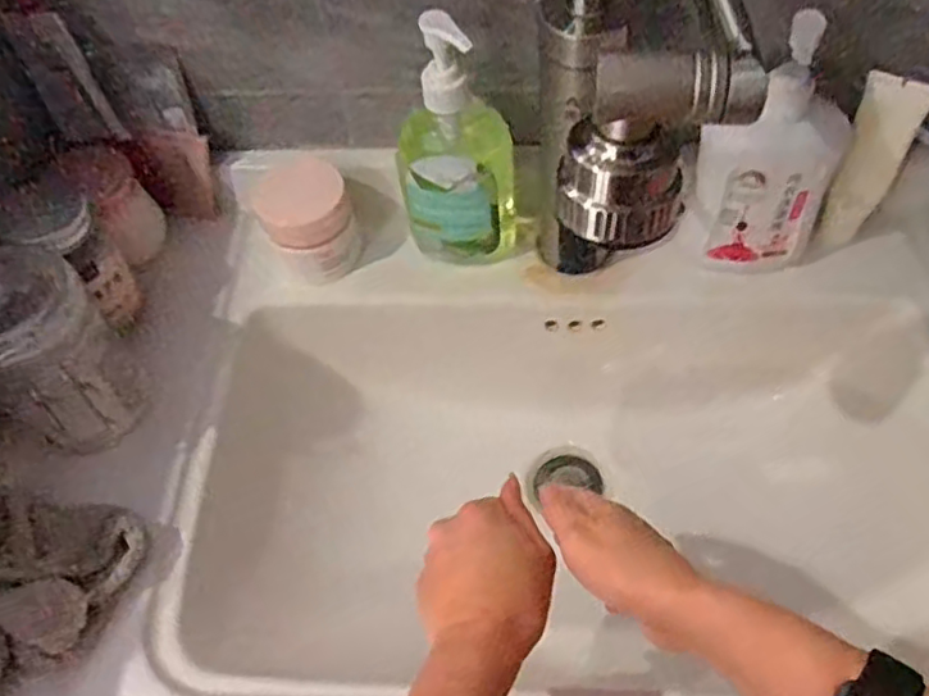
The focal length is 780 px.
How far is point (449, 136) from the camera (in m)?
0.532
